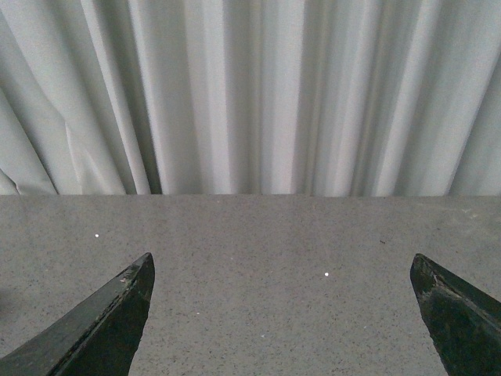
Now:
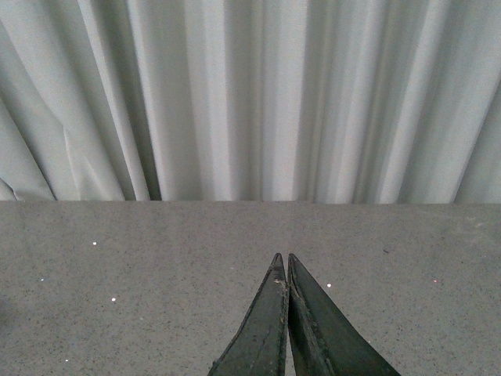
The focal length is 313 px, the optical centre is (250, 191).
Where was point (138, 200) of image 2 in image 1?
[139, 193]
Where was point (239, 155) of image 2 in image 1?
[238, 149]
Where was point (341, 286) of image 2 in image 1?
[338, 275]
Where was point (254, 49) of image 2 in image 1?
[253, 44]
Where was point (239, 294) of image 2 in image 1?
[239, 282]
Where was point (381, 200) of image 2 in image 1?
[378, 193]
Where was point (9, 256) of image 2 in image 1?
[13, 248]
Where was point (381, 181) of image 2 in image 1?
[378, 174]
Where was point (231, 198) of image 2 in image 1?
[230, 191]
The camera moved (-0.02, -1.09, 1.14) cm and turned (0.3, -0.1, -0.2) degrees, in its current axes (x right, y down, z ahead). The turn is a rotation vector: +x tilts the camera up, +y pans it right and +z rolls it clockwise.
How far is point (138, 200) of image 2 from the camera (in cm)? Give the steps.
Same point in image 1: (139, 193)
Lens distortion: small
With the camera's turn undone = (139, 193) rotated by (-0.3, 0.1, 0.2) degrees = (140, 194)
Parallax in y = 194 - 200 = -6 px, too small to triangulate
Depth by eye ≈ 68.3 cm
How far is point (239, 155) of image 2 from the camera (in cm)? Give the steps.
Same point in image 1: (238, 149)
Lens distortion: small
With the camera's turn undone = (238, 149) rotated by (-0.3, 0.1, 0.2) degrees = (239, 151)
Parallax in y = 151 - 155 = -4 px, too small to triangulate
Depth by eye ≈ 64.1 cm
